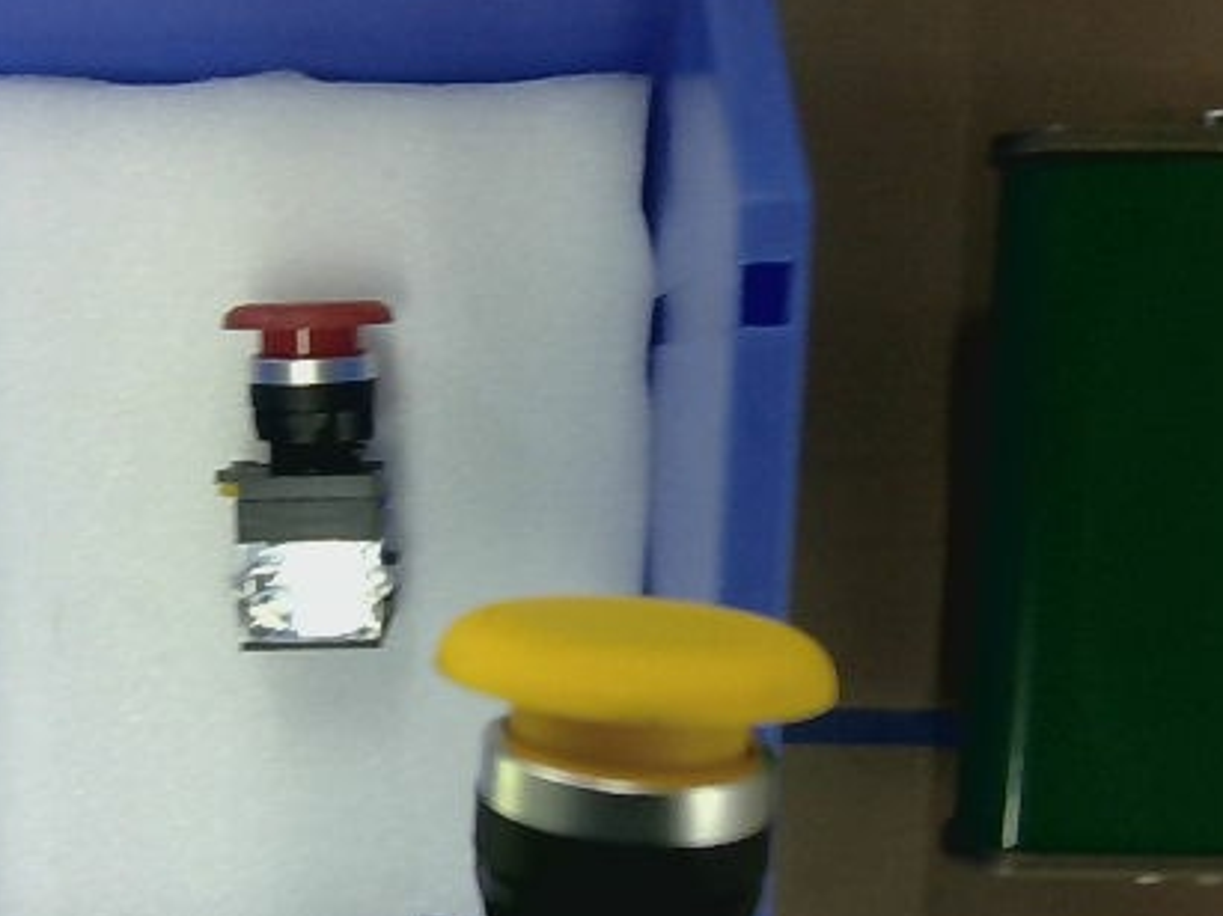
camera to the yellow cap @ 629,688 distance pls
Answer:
The yellow cap @ 629,688 has a depth from the camera of 13.2 cm.
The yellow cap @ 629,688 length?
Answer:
In real life, the yellow cap @ 629,688 is about 3.4 cm long.
